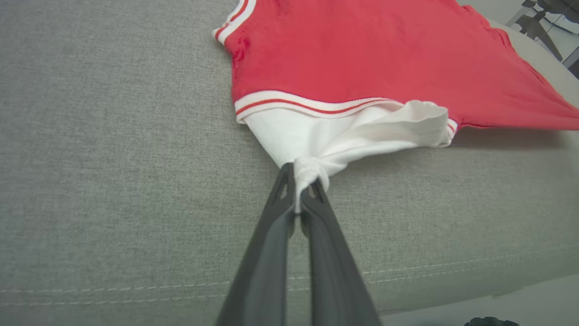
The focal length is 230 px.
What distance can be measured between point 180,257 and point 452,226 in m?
0.20

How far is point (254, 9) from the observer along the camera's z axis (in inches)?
7.92

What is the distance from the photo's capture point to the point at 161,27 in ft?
0.59

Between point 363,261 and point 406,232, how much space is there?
0.04 metres

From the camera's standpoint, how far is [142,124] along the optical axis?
0.14m

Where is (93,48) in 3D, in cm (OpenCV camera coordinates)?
(-14.5, -8.4, 15.6)

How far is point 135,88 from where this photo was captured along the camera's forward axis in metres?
0.15

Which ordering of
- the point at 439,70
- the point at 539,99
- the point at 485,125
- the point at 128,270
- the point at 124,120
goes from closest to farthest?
the point at 128,270 → the point at 124,120 → the point at 485,125 → the point at 439,70 → the point at 539,99

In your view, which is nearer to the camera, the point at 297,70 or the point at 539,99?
the point at 297,70

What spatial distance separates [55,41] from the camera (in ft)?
0.50

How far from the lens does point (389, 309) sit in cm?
15.1

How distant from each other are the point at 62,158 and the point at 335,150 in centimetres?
16.2

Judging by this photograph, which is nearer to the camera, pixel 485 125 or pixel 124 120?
pixel 124 120

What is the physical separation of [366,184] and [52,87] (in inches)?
8.86

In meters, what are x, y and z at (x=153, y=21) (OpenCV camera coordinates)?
(-0.114, -0.119, 0.180)

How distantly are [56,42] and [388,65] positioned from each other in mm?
278

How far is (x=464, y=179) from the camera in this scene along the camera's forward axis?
19.7 cm

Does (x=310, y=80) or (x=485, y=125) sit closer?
(x=310, y=80)

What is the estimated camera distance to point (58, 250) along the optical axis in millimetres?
114

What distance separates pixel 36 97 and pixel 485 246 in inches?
13.55

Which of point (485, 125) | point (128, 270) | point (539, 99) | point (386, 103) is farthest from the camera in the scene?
point (539, 99)

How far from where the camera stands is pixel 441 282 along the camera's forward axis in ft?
0.54

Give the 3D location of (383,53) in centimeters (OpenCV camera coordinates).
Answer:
(9.7, -11.2, 22.5)
